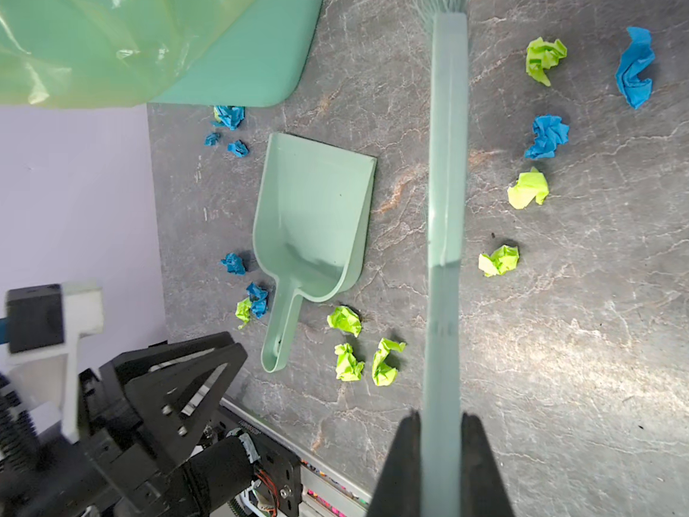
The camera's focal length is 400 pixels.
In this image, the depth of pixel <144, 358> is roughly 36.4 centimeters.
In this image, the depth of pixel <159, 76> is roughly 30.6 centimeters.
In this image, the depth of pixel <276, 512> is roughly 53.7 centimeters.
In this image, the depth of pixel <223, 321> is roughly 59.1 centimeters.
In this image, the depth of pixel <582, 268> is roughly 21.9 centimeters.
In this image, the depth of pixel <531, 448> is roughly 26.9 centimeters.
